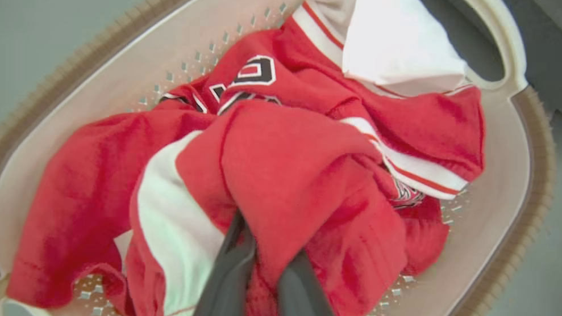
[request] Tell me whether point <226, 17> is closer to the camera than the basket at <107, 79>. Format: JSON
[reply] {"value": false}
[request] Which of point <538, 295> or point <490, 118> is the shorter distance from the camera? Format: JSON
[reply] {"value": "point <490, 118>"}
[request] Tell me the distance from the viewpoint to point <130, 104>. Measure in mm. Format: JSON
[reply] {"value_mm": 198}
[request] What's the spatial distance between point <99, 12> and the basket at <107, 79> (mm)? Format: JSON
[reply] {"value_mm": 223}
